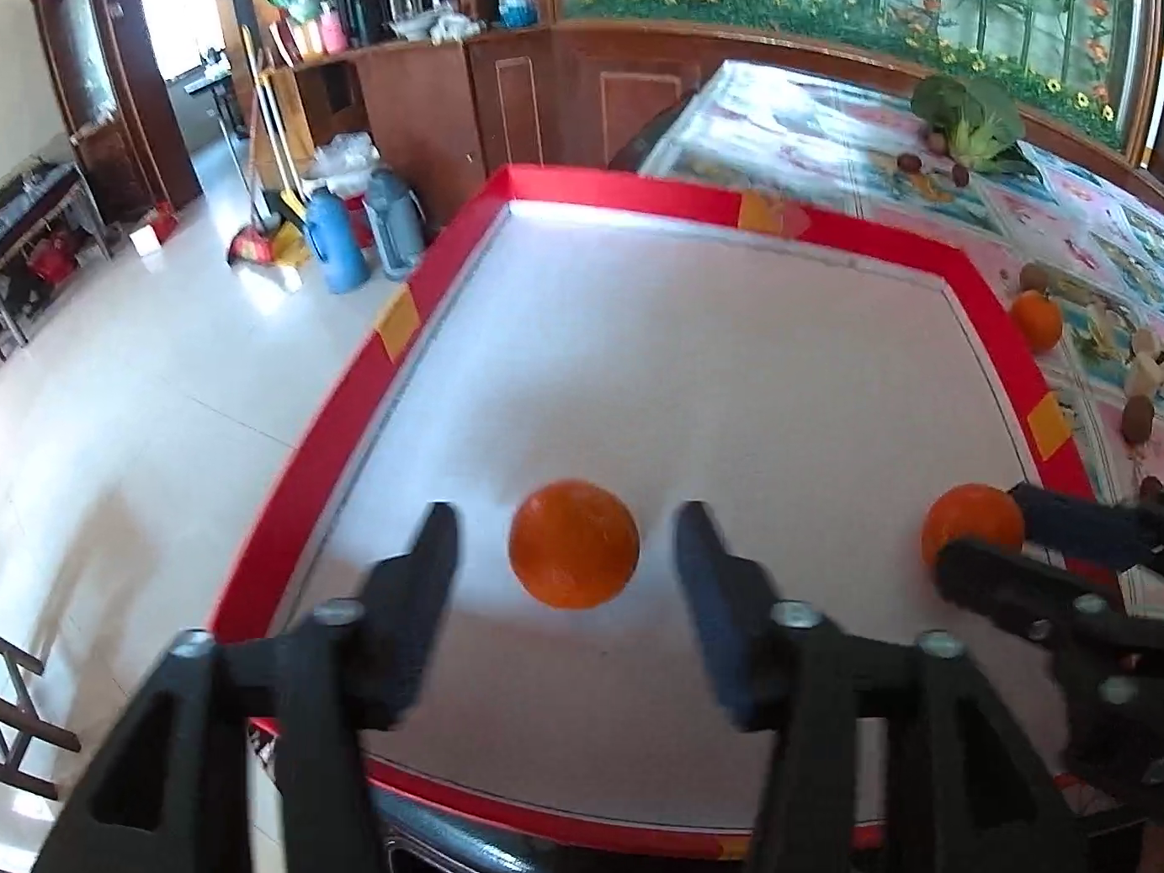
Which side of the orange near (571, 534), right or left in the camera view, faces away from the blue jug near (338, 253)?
right
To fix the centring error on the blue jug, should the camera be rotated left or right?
left
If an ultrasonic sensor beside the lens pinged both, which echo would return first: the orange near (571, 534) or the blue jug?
the orange
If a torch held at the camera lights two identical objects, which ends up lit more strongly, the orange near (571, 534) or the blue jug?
the orange
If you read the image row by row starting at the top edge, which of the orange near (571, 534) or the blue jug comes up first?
the blue jug
